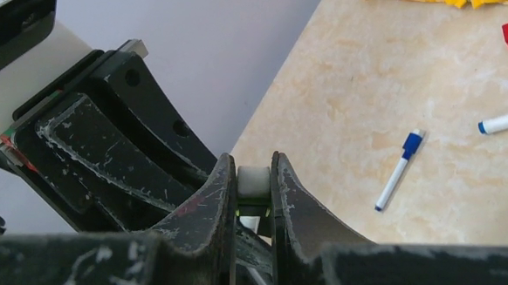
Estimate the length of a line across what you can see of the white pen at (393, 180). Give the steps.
Actual size ~ 11.0 cm
Opposite edges: (378, 211), (418, 130)
Apparent size = sqrt((418 - 378)**2 + (211 - 130)**2) = 90 px
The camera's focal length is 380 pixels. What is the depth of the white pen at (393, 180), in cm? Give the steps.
Distance from the camera = focal length * actual size / apparent size = 380 * 11.0 / 90 = 46.4 cm
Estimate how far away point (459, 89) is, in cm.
45.6
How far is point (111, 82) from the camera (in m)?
0.16
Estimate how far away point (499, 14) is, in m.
0.46
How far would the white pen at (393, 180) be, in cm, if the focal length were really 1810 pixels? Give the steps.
Distance from the camera = focal length * actual size / apparent size = 1810 * 11.0 / 90 = 221.2 cm
